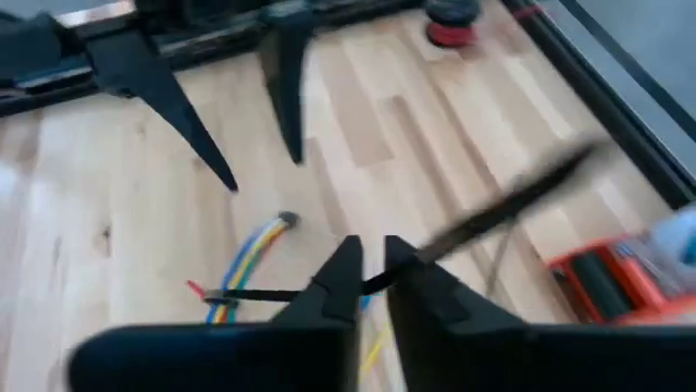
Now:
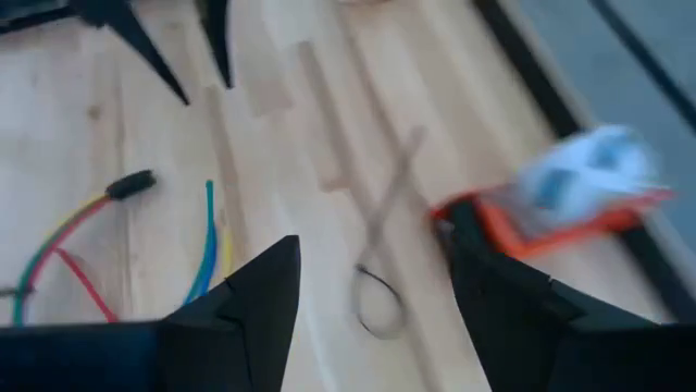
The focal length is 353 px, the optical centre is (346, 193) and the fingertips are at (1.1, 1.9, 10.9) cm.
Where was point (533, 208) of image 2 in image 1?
[675, 263]
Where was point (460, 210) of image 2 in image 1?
[586, 260]
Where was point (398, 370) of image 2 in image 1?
out of view
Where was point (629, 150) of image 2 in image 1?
out of view
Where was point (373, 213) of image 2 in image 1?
[487, 266]
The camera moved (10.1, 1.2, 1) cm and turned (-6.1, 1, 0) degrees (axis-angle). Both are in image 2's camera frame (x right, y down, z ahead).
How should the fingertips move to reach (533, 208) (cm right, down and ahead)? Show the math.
Match in image 1: (675, 263)
Lens distortion: small
Without the rotation = (675, 263) rotated by (6.1, -1, 0) degrees = (659, 224)
Disparity in x = 659 - 533 = 126 px
Pixels from centre = 659 - 346 = 313 px
Depth = (focal length * move right - pixels from centre * move ahead) / disparity = (353 * 10.1 - 313 * 1) / 126 = (3565.3 - 313) / 126 = 3252.3 / 126 = 25.8 cm
Right of the camera = (x - centre x) * depth / focal length = (533 - 346) * 25.8 / 353 = 13.7 cm
Down from the camera = (y - centre y) * depth / focal length = (208 - 193) * 25.8 / 353 = 1.1 cm
Offset = (right, down, depth) - fingertips = (13.7, 1.1, 25.8) - (1.1, 1.9, 10.9) = (12.6, -0.8, 14.9) cm
Between the fingers? no
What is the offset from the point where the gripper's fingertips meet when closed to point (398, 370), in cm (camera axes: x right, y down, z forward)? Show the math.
Match in image 1: out of view, so can't triangulate
Depth by eye: about 27.9 cm
Right of the camera = (x - centre x) * depth / focal length = (398 - 346) * 27.9 / 353 = 4.1 cm
Down from the camera = (y - centre y) * depth / focal length = (370 - 193) * 27.9 / 353 = 14.0 cm
Offset = (right, down, depth) - fingertips = (4.1, 14.0, 27.9) - (1.1, 1.9, 10.9) = (3.0, 12.1, 17.0) cm
Between the fingers? no
